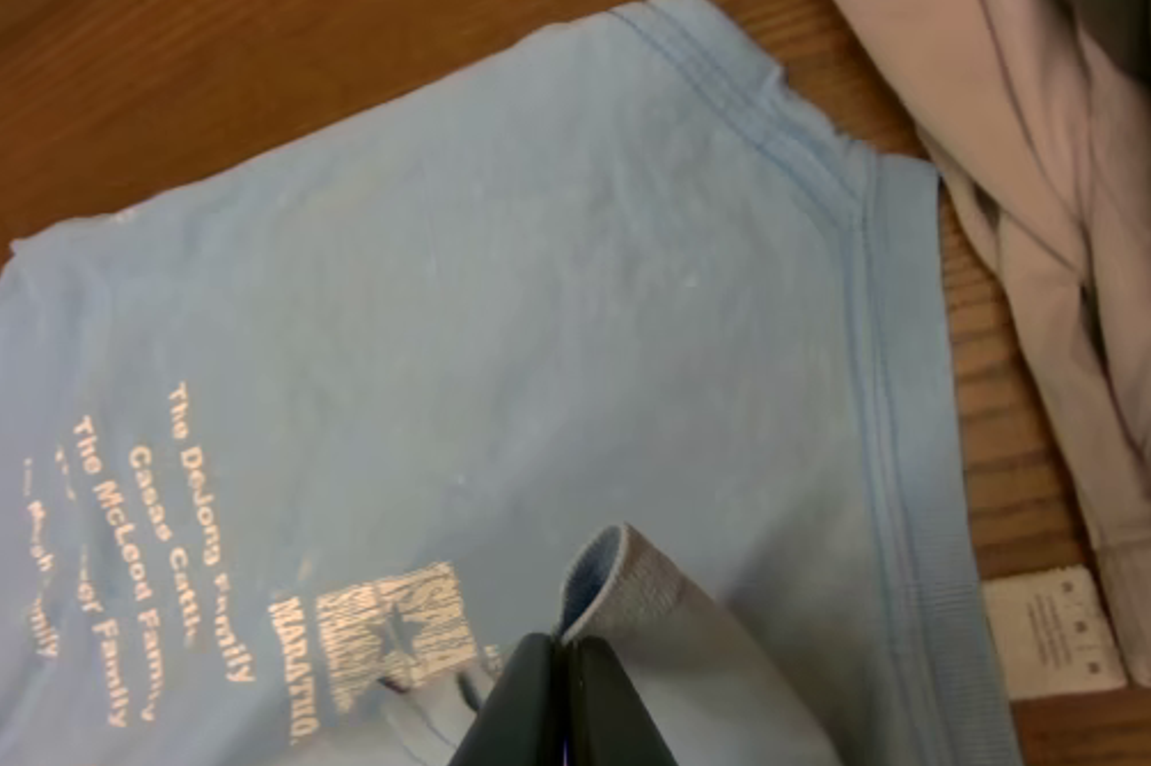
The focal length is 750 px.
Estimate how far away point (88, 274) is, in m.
0.309
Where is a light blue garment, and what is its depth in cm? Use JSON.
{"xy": [539, 313], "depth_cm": 22.8}
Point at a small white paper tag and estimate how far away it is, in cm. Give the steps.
Location: (1044, 613)
Opposite edges: (1038, 574), (1068, 694)
Size in the image = sqrt((1068 - 1038)**2 + (694 - 574)**2) = 124 px
Real size ~ 2.6 cm
Distance = focal length * real size / size in the image = 750 * 2.6 / 124 = 15.7 cm
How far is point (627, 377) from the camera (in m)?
0.214
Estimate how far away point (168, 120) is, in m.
0.306
